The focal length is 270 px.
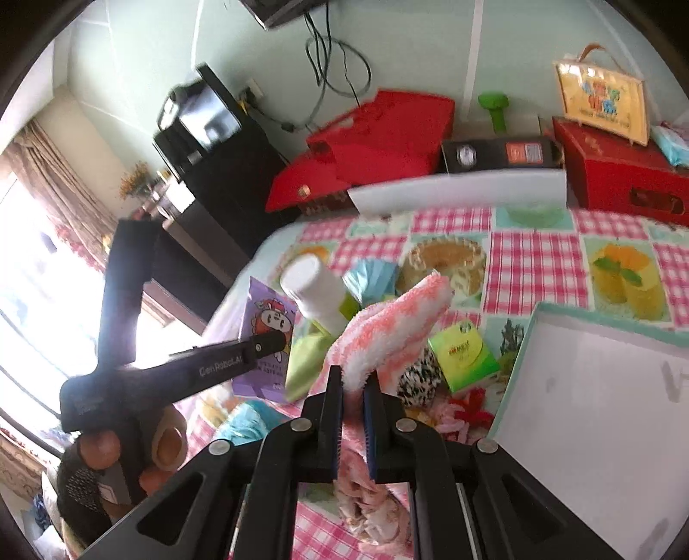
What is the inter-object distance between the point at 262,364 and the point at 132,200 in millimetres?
2013

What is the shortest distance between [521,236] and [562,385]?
19.2 cm

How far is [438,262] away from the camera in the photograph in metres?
0.321

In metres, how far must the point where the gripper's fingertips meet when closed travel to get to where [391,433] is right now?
0.055

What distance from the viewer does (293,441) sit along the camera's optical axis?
0.228 feet

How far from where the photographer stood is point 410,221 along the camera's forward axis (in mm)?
391

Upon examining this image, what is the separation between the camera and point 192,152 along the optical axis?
0.578 meters

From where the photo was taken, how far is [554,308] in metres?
0.185

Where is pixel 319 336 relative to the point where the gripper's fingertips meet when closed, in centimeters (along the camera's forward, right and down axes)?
(18.1, -3.6, 0.2)

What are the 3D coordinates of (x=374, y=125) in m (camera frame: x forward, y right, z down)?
(0.431, 0.050, -0.350)

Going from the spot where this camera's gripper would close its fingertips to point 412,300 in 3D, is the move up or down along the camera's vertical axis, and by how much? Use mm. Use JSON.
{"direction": "up", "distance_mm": 38}

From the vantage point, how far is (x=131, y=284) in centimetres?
9.5

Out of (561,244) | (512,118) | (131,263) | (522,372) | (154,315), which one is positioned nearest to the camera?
(131,263)

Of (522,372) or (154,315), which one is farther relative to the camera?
(154,315)

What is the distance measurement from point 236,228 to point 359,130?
44.3 cm

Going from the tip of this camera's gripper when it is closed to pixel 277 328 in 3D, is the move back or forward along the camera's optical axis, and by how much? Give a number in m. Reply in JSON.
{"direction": "forward", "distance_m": 0.085}

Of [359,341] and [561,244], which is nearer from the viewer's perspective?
[359,341]

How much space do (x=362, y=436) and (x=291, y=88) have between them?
0.878m

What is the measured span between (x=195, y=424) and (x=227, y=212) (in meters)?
0.553

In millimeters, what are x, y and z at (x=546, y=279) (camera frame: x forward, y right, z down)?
(229, 215, -26)

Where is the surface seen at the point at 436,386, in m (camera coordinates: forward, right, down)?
(0.212, 0.075, 0.071)

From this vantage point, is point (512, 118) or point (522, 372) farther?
point (512, 118)

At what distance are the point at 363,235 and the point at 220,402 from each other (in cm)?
35.2

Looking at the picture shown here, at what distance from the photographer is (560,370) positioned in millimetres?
173

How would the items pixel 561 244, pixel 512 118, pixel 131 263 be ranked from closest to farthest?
pixel 131 263, pixel 561 244, pixel 512 118

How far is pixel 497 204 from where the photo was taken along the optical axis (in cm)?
35.3

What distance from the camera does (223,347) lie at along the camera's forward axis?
0.125 metres
